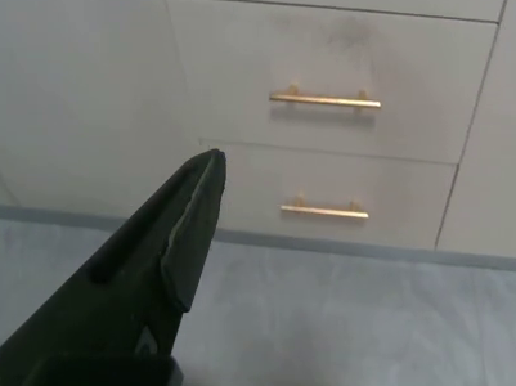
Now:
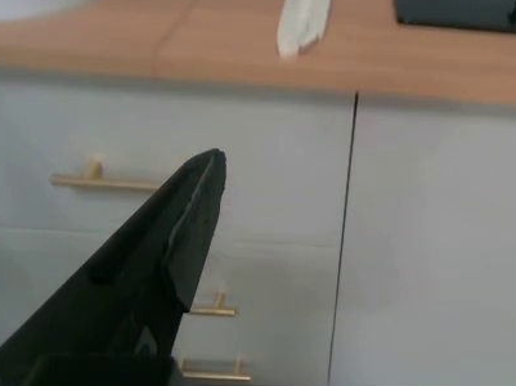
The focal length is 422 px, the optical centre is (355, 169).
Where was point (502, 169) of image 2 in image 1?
out of view
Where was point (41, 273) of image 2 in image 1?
[176, 89]
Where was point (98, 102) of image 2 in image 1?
out of view
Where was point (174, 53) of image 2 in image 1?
out of view
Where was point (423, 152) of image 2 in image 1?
out of view
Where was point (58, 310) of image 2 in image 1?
on the gripper
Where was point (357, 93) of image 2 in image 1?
out of view
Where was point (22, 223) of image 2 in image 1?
[179, 8]
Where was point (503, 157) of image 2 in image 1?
out of view
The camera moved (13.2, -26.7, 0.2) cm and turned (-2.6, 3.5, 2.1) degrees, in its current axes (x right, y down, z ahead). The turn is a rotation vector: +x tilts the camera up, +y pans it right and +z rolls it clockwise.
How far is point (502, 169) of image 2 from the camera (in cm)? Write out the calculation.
Same point in image 1: out of view, so can't triangulate
Estimated depth: about 41.3 cm
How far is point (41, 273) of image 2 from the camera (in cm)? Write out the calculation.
Same point in image 1: (176, 89)
Lens distortion: small
Corrected for the turn = (176, 89) rotated by (2.6, -3.5, -2.1) degrees = (140, 74)
Disparity in y = 74 - 273 = -199 px
Pixels from centre = 74 - 169 = -95 px
Depth = (focal length * move down - pixels from centre * move ahead) / disparity = (422 * (-26.7) - (-95) * 0.2) / (-199) = (-11267.4 - (-19)) / (-199) = -11248.4 / (-199) = 56.5 cm
